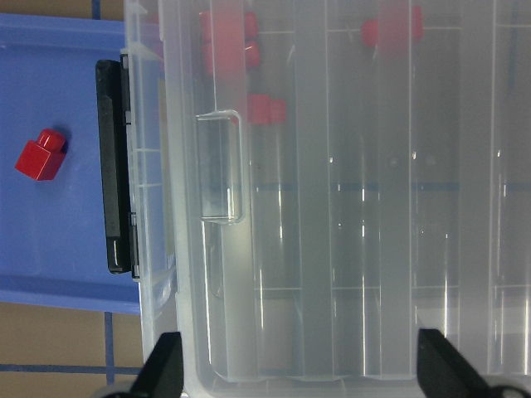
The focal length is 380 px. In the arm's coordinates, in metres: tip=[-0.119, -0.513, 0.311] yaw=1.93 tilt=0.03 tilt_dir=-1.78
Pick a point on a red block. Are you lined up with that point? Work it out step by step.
Red block: at (41, 157)
Where the gripper would land: (284, 226)
Gap right in the image ≈ -0.273 m
Gap up in the image ≈ 0.082 m
Image right, in the arm's axes = (cos(yaw), sin(yaw)) = (cos(1.93), sin(1.93)) = (-0.352, 0.936)
Image up, in the arm's axes = (-sin(yaw), cos(yaw)) = (-0.936, -0.352)
Move = gap right × image right + gap up × image up = -0.273 × (-0.352, 0.936) + 0.082 × (-0.936, -0.352) = (0.019, -0.284) m
Target = tip + move = (-0.119, -0.513) + (0.019, -0.284) = (-0.100, -0.797) m
Length of the move = √(0.019² + (-0.284)²) = 0.285 m
Lined up (within 0.02 m)? 0.285 ≥ 0.02, so no
